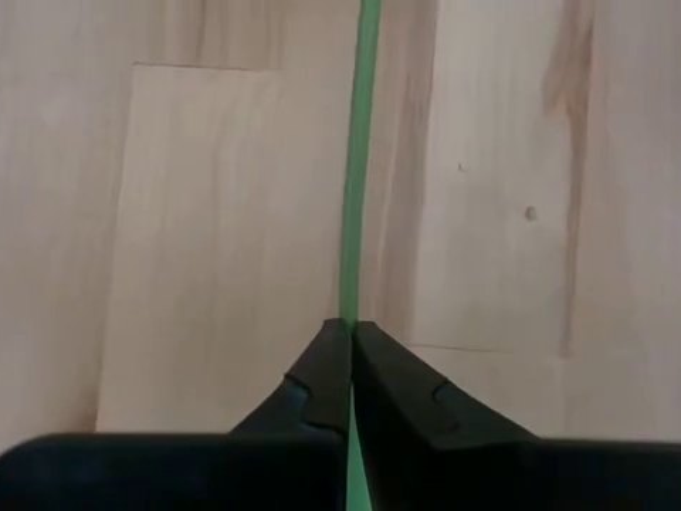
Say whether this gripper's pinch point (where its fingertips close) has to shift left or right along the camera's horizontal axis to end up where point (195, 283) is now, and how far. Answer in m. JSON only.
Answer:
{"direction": "left", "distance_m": 0.048}

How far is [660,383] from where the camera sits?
139 millimetres

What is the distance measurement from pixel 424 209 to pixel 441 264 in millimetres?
17

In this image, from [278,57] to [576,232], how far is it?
104 mm

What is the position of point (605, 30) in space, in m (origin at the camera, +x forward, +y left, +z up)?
(0.142, -0.080, 0.068)

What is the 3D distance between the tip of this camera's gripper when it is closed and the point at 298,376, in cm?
3.8

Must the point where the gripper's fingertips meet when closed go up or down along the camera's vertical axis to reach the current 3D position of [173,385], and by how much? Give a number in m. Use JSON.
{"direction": "down", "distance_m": 0.020}

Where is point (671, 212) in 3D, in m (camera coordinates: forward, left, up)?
(0.141, -0.098, 0.013)

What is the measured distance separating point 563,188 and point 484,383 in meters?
0.06

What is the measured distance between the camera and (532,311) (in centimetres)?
13.9

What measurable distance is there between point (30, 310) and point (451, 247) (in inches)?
5.15

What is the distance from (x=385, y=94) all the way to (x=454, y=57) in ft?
0.08

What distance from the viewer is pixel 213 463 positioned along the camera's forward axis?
0.03 meters

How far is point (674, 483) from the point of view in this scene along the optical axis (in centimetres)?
3.7

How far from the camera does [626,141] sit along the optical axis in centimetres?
14.1

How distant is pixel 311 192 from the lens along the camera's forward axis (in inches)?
5.45

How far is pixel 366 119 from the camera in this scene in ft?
0.46

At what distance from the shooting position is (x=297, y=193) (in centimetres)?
13.8

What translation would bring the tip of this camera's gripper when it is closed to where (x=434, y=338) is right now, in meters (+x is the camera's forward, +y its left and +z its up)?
(0.028, -0.024, -0.006)

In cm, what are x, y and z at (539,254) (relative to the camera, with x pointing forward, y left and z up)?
(14.0, -5.9, 0.0)

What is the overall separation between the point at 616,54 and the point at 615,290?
0.07 m

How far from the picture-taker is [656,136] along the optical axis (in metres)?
0.14
